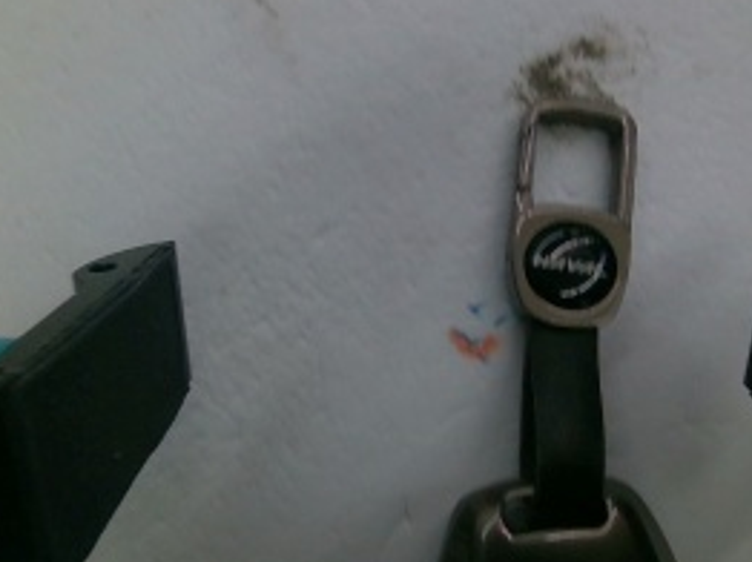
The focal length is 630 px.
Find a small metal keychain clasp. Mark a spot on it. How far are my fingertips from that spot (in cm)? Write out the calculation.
Where the fingertips would meet: at (458, 279), depth ≈ 11.4 cm
Small metal keychain clasp: at (572, 242), depth ≈ 11.1 cm
Ahead = object depth - fingertip depth = 11.1 - 11.4 = -0.3 cm
Right of the fingertips ≈ 2.0 cm
Down from the fingertips ≈ -0.7 cm
Distance = √(ahead² + right² + down²) = √((-0.3)² + 2.0² + (-0.7)²) = 2.1 cm
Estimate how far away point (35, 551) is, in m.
0.06
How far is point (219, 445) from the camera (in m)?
0.11
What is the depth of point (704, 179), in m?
0.12
